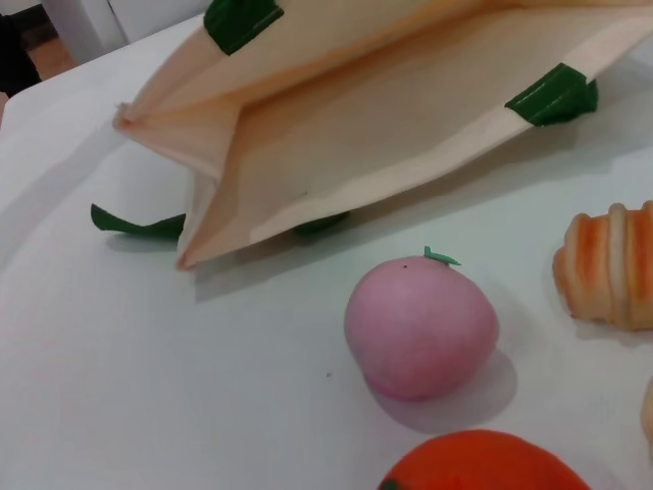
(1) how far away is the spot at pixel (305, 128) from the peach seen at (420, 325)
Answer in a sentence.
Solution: They're about 22.0 centimeters apart.
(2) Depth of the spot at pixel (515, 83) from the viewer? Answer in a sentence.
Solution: It's about 38.9 centimeters away.
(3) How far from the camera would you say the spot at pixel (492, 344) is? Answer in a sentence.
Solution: It's about 26.8 centimeters away.
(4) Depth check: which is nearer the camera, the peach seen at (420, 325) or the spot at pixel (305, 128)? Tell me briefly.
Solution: Looks like the peach seen at (420, 325).
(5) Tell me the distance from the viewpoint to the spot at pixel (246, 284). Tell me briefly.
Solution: Estimated at 37.4 centimeters.
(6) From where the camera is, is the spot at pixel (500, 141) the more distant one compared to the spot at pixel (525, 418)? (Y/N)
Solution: Y.
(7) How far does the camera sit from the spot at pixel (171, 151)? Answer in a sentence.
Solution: The depth is 38.0 centimeters.
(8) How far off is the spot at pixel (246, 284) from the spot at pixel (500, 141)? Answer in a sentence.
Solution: The distance is about 17.4 centimeters.
